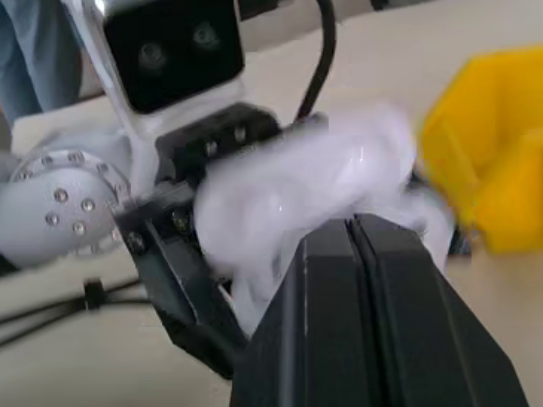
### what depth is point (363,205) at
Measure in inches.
Roughly 6.2 in

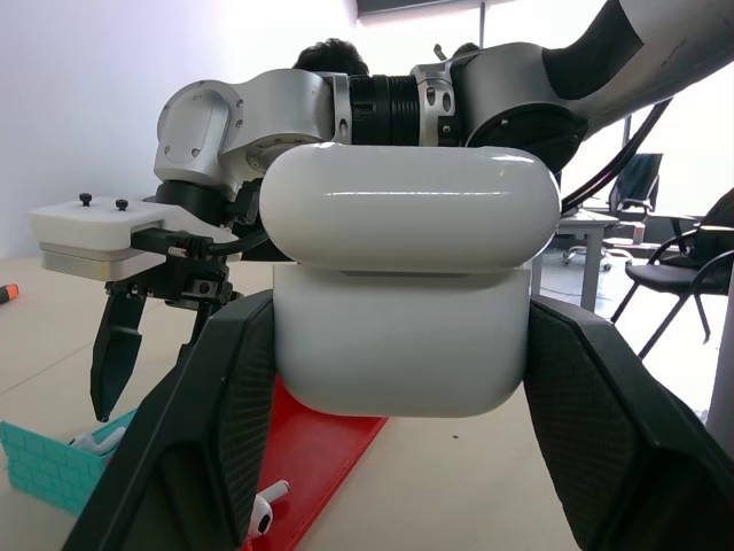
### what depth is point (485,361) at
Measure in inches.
Roughly 3.3 in

